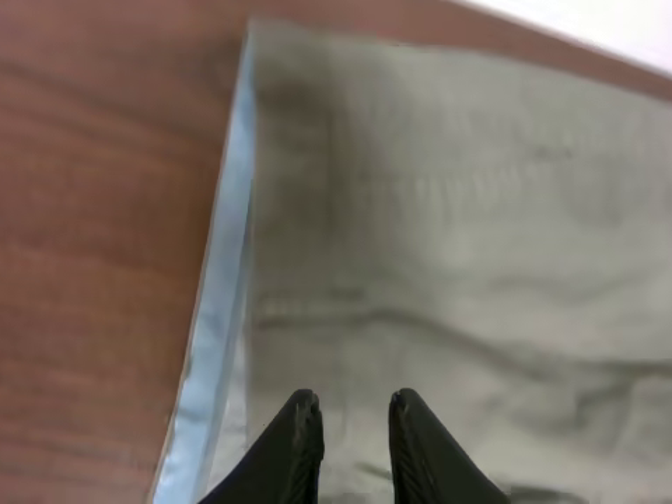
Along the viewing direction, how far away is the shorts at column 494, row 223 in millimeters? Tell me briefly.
Maybe 255 mm.
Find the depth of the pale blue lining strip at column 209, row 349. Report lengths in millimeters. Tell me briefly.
Roughly 203 mm from the viewpoint.
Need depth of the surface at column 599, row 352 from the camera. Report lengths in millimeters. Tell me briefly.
Close to 248 mm.
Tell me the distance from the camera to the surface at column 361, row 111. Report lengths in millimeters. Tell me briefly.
Somewhere near 255 mm.
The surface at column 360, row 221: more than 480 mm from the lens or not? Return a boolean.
False
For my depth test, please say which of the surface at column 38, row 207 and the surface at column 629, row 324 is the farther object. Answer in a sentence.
The surface at column 629, row 324 is more distant.
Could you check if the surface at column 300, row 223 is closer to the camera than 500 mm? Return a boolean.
True
